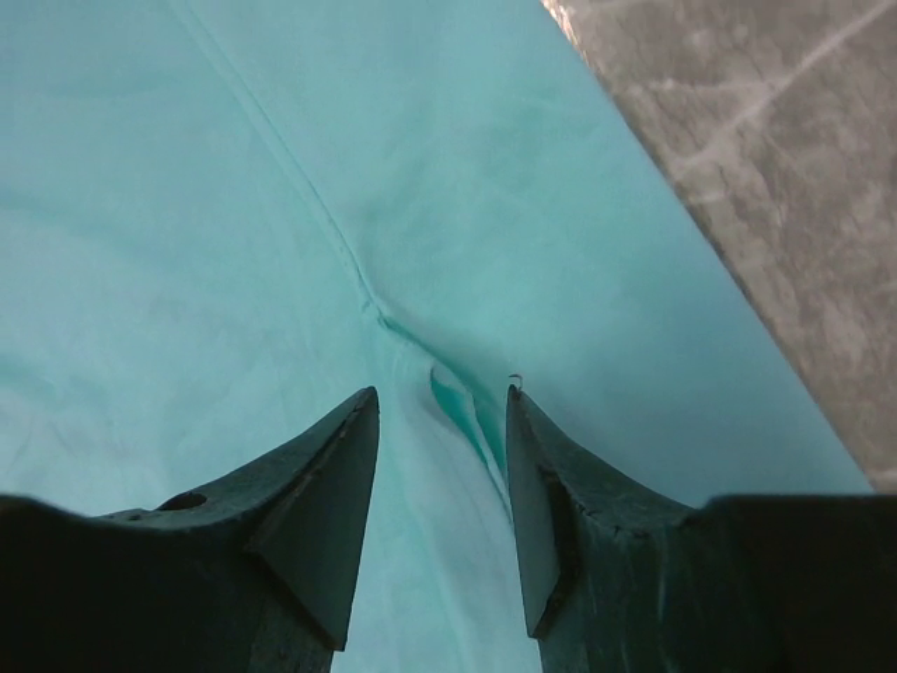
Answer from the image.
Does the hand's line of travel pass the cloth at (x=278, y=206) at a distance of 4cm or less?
No.

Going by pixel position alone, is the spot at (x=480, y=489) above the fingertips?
No.

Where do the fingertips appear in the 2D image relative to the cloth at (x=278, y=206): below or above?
Below.

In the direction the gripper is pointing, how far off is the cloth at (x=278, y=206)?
Approximately 0.082m.

